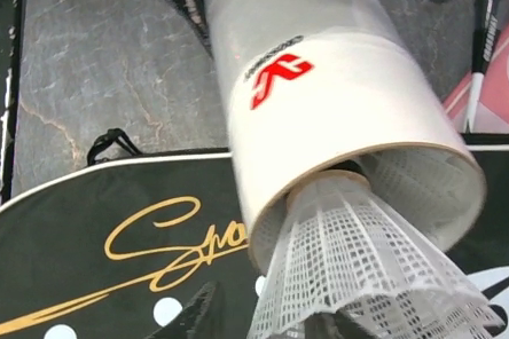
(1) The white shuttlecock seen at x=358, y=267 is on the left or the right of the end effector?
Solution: Looks like right.
